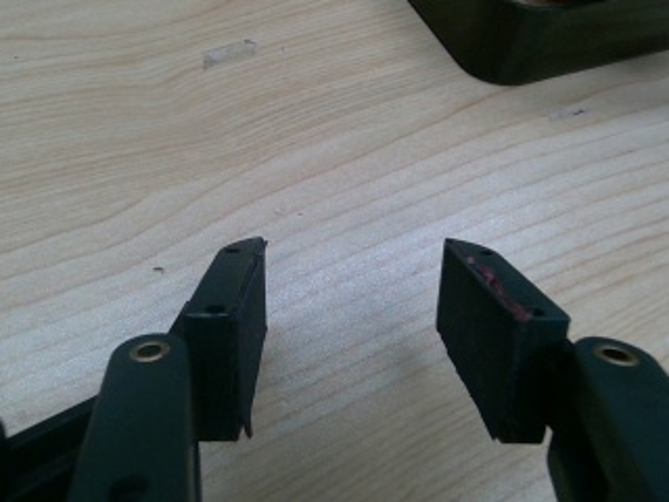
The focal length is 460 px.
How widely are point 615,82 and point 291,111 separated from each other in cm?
12.6

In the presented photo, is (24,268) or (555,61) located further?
(555,61)

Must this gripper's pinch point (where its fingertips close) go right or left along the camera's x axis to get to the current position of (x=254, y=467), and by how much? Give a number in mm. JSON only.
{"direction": "left", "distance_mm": 21}

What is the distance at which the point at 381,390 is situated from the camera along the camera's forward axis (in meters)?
0.112

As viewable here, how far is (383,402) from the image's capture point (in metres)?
0.111

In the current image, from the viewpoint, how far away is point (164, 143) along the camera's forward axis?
0.145m

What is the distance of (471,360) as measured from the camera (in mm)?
87

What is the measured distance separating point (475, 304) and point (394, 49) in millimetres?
130

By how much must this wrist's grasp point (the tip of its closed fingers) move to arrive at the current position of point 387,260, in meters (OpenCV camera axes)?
(0.012, -0.005, 0.017)

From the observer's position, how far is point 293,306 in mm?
121

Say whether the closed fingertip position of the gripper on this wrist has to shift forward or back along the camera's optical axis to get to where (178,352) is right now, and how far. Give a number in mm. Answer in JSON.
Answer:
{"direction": "back", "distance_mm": 46}

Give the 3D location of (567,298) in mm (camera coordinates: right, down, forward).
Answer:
(65, 13, 130)

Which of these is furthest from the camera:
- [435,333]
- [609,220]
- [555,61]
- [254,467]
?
[555,61]

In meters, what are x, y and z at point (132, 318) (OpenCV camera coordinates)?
(-0.052, 0.018, 0.115)

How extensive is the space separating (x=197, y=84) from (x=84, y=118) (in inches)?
1.57

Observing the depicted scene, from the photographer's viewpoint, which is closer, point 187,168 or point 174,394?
point 174,394

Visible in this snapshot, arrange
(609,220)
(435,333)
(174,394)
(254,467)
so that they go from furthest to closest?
(609,220) > (435,333) > (254,467) > (174,394)

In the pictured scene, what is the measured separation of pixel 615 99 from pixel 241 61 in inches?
5.54

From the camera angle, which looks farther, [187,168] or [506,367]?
[187,168]

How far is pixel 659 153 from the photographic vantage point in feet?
0.531

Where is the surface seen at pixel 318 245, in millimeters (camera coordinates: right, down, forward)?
(-5, -2, 131)

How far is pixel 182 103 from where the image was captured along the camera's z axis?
0.508 feet

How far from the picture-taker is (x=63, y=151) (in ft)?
0.459

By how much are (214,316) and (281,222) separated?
65mm

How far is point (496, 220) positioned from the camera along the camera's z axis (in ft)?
0.464

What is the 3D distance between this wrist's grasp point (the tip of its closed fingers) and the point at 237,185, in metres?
0.051
